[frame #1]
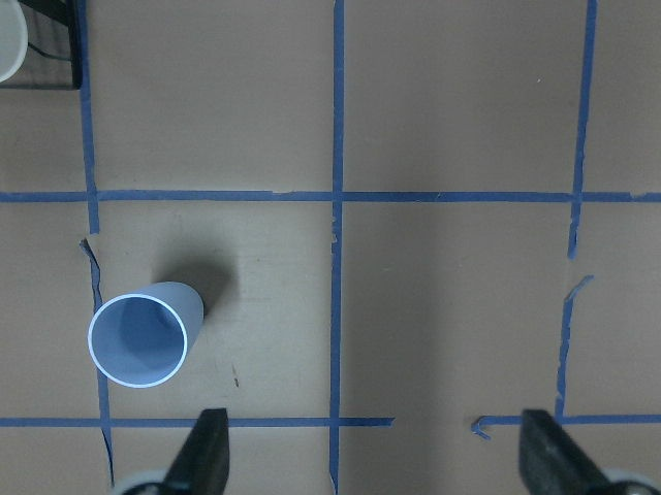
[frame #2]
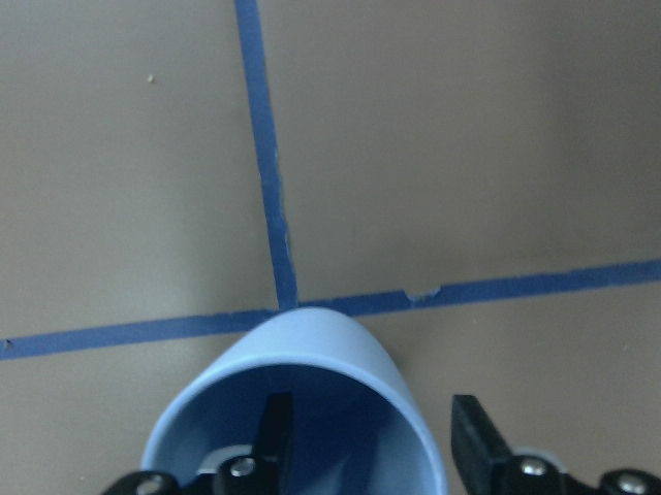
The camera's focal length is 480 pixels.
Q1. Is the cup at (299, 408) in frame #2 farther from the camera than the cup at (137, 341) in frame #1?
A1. No

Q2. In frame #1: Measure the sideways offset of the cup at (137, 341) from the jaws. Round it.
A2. 0.20 m left

